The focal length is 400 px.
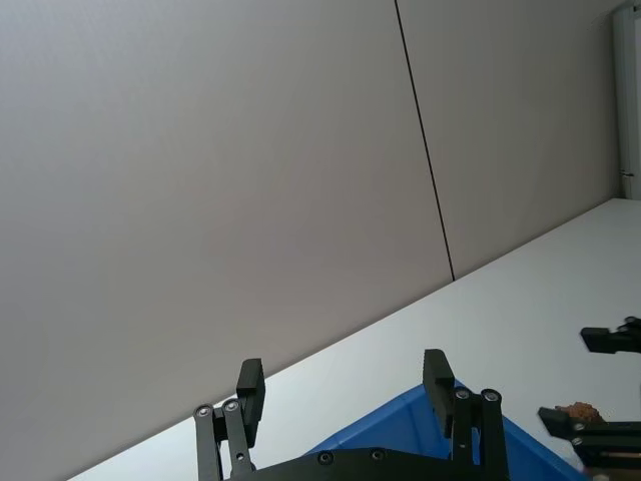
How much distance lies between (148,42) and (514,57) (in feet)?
1.815

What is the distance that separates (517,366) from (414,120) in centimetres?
36.7

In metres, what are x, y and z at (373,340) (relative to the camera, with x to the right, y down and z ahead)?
(0.075, 0.155, 0.580)

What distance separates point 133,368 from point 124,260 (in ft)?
0.461

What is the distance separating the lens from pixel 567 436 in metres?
0.228

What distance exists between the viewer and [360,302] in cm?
61.7

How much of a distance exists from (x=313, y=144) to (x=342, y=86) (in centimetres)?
9.0

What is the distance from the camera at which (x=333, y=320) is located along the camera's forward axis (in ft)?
1.977

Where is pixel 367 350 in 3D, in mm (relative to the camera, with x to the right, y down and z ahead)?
(64, 165, 564)

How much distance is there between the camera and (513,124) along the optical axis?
2.192 feet

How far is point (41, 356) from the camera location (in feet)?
1.490

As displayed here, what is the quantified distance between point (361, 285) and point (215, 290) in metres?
0.220

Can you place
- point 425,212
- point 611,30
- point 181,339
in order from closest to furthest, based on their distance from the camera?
1. point 181,339
2. point 425,212
3. point 611,30

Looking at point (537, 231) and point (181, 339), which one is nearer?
point (181, 339)

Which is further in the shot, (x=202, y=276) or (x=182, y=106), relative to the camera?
(x=202, y=276)

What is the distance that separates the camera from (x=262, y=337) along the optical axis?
56.1 cm

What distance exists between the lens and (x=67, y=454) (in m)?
0.481

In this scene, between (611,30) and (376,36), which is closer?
(376,36)

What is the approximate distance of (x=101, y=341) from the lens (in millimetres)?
477

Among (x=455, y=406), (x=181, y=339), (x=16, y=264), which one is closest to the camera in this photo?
(x=455, y=406)

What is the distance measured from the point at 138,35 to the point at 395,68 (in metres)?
0.340

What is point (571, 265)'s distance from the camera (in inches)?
24.58

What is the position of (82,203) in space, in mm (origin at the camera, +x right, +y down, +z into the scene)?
(-274, -35, 448)
